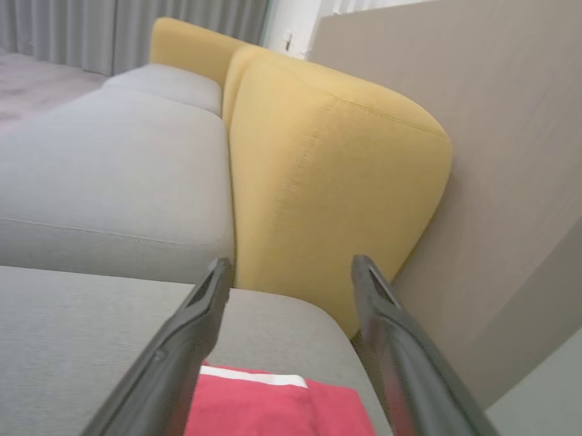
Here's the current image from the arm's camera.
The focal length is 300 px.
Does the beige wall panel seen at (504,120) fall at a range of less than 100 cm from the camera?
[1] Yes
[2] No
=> [1]
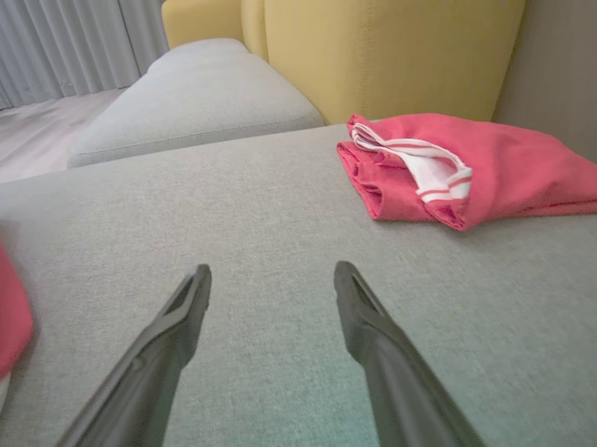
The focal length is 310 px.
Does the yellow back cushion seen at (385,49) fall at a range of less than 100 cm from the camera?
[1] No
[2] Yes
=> [2]
